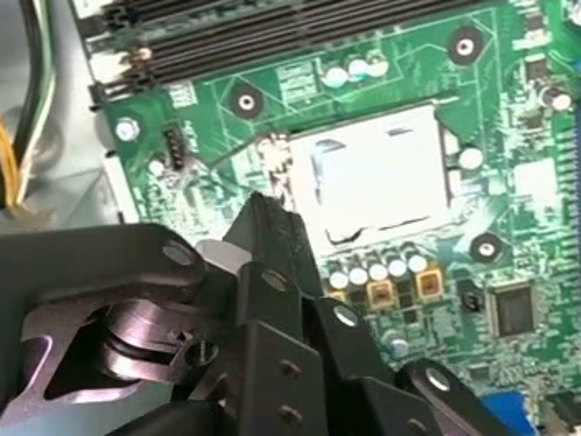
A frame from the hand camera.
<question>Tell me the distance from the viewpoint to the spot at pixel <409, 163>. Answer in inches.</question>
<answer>9.4 in</answer>
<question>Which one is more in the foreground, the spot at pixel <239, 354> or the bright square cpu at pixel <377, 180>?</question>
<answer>the spot at pixel <239, 354></answer>
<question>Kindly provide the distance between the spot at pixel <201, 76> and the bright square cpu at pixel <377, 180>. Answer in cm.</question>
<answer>7.2 cm</answer>
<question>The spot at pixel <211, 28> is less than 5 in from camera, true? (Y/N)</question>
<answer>N</answer>
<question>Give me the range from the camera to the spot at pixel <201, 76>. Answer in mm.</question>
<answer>226 mm</answer>
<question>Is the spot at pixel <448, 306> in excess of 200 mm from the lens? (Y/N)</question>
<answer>Y</answer>
